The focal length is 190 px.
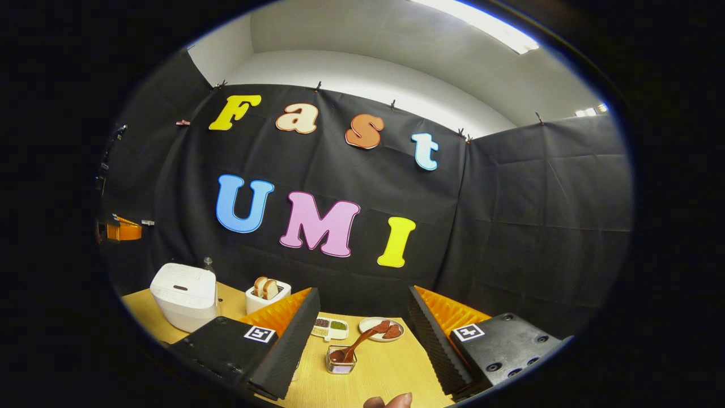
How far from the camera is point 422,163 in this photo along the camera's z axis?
1.006 metres

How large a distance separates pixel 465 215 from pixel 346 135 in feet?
2.862

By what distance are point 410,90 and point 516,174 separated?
120.9 cm

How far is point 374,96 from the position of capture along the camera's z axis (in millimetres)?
1107

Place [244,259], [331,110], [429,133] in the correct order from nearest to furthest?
[244,259] < [331,110] < [429,133]

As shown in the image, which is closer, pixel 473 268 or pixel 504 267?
pixel 504 267

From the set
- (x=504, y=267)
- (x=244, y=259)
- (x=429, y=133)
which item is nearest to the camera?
(x=504, y=267)

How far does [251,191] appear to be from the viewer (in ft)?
2.579

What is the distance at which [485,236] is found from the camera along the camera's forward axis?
2.623 feet

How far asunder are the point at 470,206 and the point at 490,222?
0.192 metres

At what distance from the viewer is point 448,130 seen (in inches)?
44.24

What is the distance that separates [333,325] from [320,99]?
136.5 cm

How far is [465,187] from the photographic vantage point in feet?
3.426

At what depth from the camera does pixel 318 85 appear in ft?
3.005

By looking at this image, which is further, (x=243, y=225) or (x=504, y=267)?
(x=243, y=225)

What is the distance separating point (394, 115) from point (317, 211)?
2.759ft

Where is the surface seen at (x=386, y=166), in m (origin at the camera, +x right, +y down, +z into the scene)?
(0.124, -0.260, 0.961)

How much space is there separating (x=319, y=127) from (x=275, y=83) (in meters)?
0.519

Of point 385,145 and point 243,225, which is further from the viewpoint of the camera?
point 385,145

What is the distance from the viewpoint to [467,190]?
3.356ft

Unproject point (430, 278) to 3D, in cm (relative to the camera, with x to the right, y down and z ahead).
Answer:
(38.7, 46.1, 92.8)

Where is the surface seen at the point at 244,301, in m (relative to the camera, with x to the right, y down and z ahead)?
(-0.535, 0.476, 0.585)

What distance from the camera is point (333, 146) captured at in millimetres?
911
